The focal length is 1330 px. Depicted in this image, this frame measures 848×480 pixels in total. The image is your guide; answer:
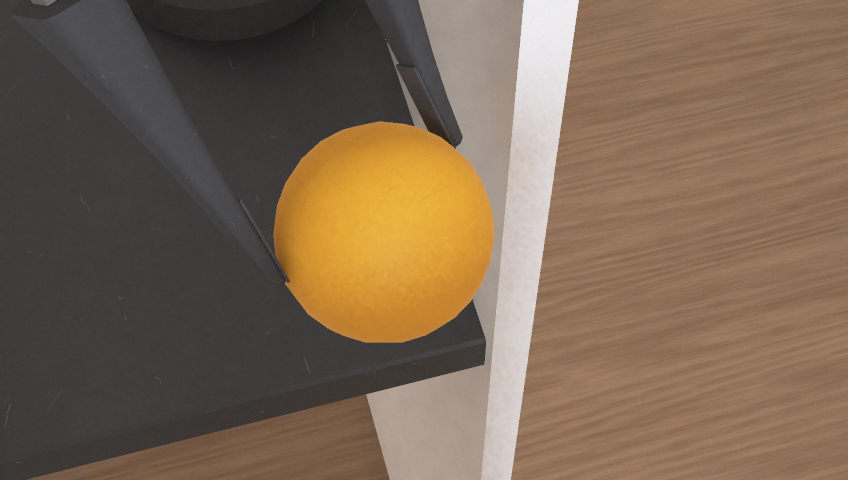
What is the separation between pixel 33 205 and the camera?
0.726m

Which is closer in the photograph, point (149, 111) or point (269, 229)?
point (149, 111)

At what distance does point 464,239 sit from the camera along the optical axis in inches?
17.35

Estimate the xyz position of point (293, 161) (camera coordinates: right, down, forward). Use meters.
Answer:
(-0.073, -0.044, 0.741)

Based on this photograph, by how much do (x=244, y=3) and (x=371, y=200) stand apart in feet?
1.190

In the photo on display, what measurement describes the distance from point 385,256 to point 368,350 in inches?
10.14

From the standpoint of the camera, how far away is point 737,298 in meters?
1.757

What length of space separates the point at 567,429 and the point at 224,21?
3.311ft

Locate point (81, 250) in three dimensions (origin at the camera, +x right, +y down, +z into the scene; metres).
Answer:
(-0.183, 0.006, 0.711)

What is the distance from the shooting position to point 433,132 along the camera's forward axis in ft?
1.565

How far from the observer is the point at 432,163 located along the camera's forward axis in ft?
1.440

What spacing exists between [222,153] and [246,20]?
83mm

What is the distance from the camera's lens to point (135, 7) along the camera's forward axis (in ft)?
2.579

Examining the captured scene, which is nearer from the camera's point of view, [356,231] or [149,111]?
[149,111]

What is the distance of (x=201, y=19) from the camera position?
2.511ft

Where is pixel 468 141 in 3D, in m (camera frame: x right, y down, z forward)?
(0.020, -0.045, 0.603)

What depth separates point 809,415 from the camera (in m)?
1.670

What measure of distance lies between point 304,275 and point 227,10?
1.172 ft

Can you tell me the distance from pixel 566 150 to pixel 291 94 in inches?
45.33

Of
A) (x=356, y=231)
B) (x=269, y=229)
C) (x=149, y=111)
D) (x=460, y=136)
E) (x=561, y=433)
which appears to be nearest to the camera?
(x=149, y=111)

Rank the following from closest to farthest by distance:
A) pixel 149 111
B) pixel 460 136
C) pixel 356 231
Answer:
pixel 149 111 < pixel 356 231 < pixel 460 136

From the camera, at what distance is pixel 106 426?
0.659m
